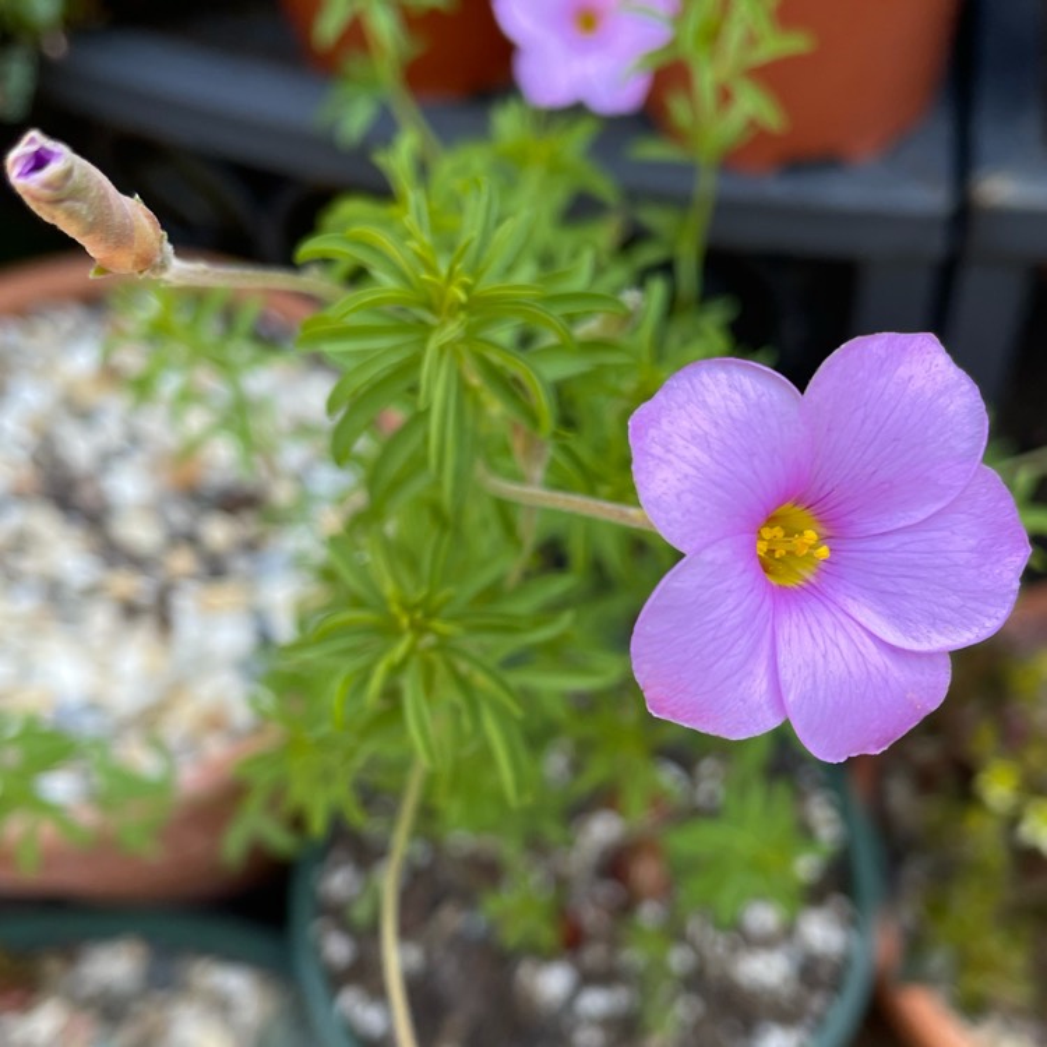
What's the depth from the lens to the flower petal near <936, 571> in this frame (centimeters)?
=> Approx. 18.7 cm
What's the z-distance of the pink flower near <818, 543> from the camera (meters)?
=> Approx. 0.196 m
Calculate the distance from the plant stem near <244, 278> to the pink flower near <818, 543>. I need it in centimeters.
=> Approx. 6.3 cm
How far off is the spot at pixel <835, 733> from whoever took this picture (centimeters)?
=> Approx. 18.4 cm
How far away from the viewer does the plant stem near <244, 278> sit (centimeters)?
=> Approx. 19.0 cm
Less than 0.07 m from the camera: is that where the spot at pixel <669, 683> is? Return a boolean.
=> False
